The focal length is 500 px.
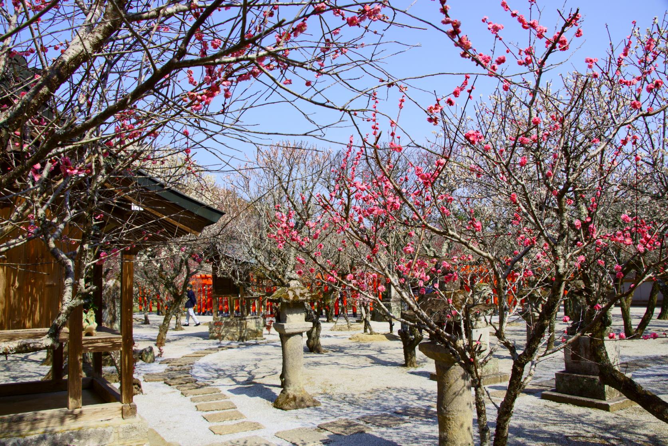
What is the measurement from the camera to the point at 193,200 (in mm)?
5254

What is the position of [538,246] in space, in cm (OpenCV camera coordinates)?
(182, 21, 441)

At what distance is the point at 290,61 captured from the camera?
7.97 ft

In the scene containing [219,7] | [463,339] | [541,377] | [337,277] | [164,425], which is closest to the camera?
[219,7]

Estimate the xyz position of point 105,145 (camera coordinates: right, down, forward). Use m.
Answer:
(-1.59, -0.54, 3.46)

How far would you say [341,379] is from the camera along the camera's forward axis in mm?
10438

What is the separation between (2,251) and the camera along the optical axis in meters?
2.96

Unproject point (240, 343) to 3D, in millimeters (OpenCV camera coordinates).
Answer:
(-3120, 4030, 16672)

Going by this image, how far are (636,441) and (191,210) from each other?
230 inches

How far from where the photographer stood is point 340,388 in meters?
9.70

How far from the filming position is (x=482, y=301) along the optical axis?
700 centimetres

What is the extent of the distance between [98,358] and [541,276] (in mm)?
6104

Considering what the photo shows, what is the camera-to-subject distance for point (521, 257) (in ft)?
12.8

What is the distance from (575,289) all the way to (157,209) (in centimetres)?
488

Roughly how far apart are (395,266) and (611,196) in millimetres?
4470

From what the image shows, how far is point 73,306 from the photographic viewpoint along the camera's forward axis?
3086 millimetres

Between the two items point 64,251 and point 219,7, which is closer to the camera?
point 219,7

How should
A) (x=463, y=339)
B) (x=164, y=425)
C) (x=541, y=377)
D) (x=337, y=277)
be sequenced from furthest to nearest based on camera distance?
(x=541, y=377) > (x=164, y=425) > (x=337, y=277) > (x=463, y=339)

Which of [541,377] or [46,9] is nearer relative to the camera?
[46,9]

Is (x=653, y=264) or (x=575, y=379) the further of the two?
(x=575, y=379)

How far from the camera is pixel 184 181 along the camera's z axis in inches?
744

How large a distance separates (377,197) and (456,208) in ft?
27.4

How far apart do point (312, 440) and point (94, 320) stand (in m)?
3.71
